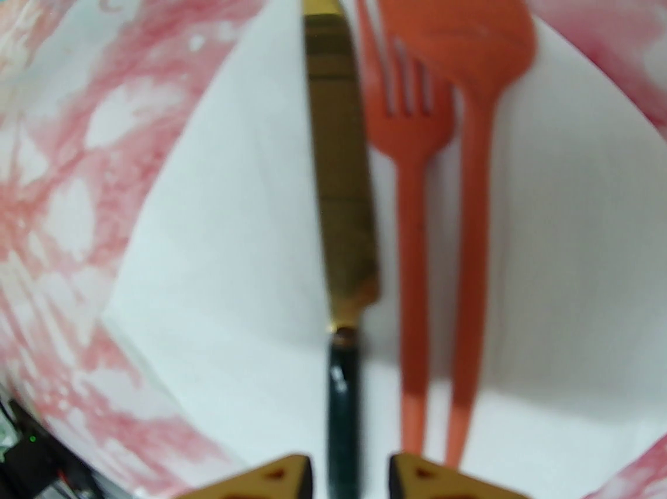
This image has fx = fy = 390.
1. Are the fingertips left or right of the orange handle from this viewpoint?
Left
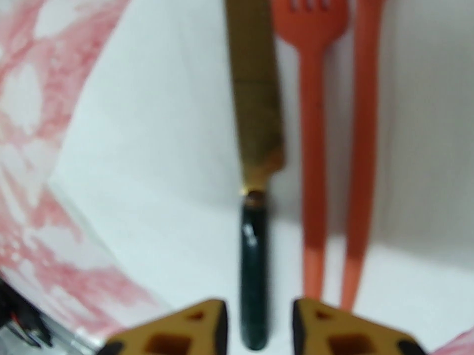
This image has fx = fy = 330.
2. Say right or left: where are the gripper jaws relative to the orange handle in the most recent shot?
Left
